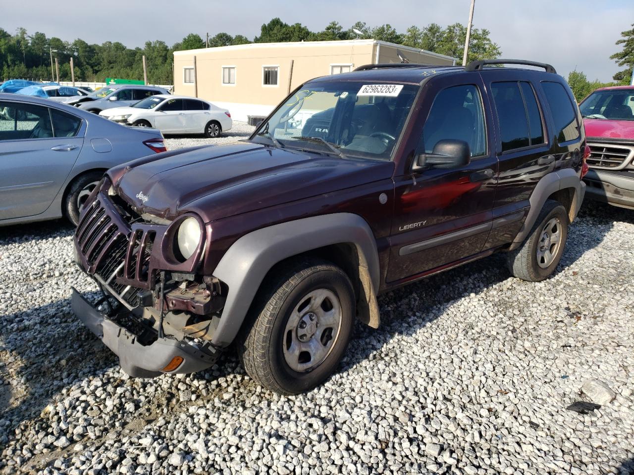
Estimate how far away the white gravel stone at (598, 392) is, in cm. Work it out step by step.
Endpoints: (585, 381), (610, 402)
Real size ~ 22.2 cm
Size in pixels = sqrt((610 - 585)**2 + (402 - 381)**2) = 33 px
Focal length ~ 500 px
Distance = focal length * real size / size in pixels = 500 * 22.2 / 33 = 336.4 cm
